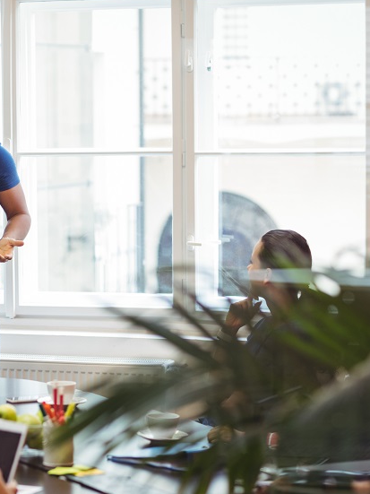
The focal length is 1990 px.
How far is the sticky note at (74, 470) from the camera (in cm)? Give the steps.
Opposite edges: (48, 470), (102, 471)
True span ≈ 14.6 cm
Span in pixels = √((102 - 48)² + (471 - 470)²) = 54 px
Depth = focal length · true span / span in pixels = 1990 · 14.6 / 54 = 538.0 cm
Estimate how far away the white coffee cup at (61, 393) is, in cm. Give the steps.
Opposite edges: (47, 389), (76, 389)
True span ≈ 8.3 cm
Span in pixels = 76 - 47 = 29 px
Depth = focal length · true span / span in pixels = 1990 · 8.3 / 29 = 569.6 cm
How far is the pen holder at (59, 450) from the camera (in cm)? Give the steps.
Opposite edges: (49, 419), (50, 467)
True span ≈ 12.0 cm
Span in pixels = √((50 - 49)² + (467 - 419)²) = 48 px
Depth = focal length · true span / span in pixels = 1990 · 12.0 / 48 = 497.5 cm
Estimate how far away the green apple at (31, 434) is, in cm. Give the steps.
Opposite edges: (31, 414), (31, 448)
True span ≈ 9.2 cm
Span in pixels = 448 - 414 = 34 px
Depth = focal length · true span / span in pixels = 1990 · 9.2 / 34 = 538.5 cm
